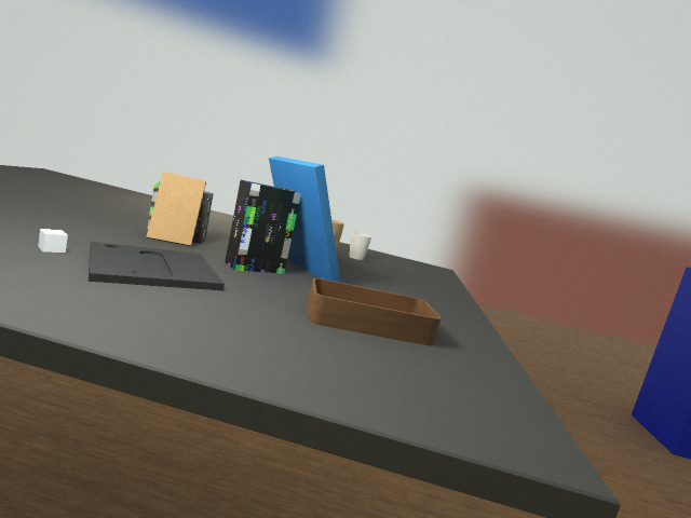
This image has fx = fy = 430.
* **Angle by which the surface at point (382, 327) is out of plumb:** 0 degrees
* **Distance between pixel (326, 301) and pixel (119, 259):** 29.8 centimeters
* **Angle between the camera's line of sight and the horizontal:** 9 degrees
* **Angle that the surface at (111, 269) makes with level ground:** 1 degree
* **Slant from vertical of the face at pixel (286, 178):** 24 degrees
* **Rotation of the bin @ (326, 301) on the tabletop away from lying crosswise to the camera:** 6 degrees
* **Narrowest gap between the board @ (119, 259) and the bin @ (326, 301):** 11.9 centimeters
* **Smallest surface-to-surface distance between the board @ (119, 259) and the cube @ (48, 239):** 2.9 centimeters
